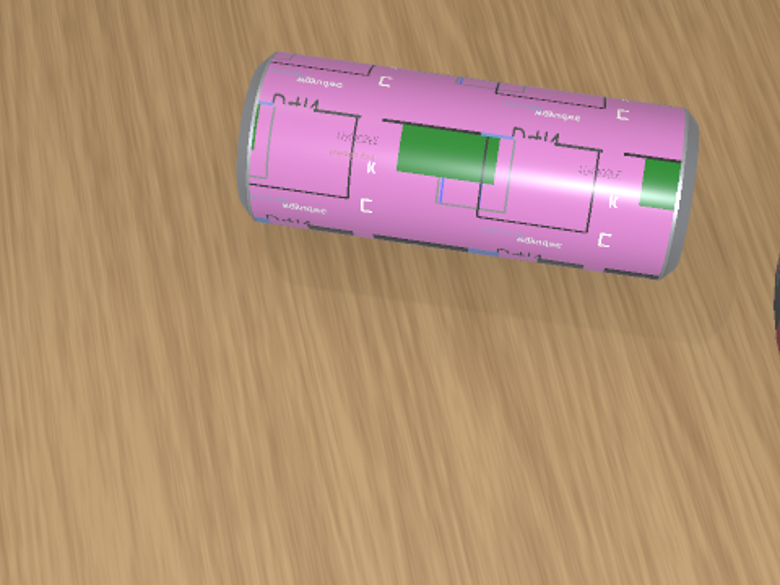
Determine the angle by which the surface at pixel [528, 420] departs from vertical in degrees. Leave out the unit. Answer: 90
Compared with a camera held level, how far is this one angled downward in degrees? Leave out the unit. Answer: 66
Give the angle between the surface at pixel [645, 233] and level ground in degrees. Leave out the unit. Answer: 56
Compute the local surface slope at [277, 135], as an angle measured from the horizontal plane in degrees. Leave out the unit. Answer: 27
